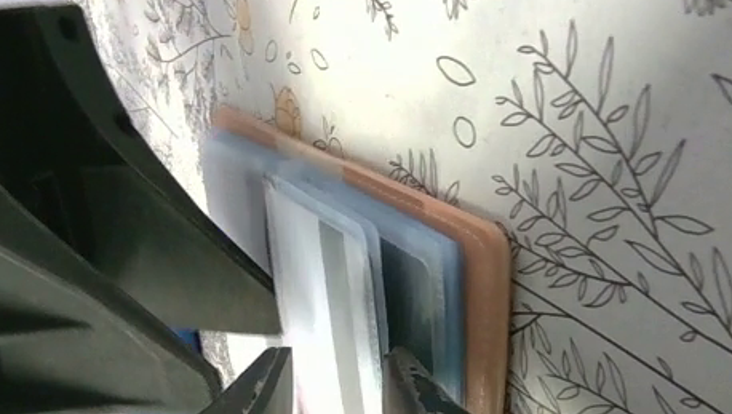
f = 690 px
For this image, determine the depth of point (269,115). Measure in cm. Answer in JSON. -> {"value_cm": 21.7}
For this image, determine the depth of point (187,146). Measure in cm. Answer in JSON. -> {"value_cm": 31.0}
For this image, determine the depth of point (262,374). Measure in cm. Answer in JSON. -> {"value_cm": 12.1}
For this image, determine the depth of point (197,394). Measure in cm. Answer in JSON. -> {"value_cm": 16.1}
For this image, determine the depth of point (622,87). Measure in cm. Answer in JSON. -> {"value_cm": 10.0}
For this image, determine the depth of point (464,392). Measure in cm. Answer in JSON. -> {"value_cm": 13.8}
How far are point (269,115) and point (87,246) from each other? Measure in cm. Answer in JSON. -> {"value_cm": 7.0}
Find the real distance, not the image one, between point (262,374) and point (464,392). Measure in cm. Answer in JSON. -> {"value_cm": 4.3}
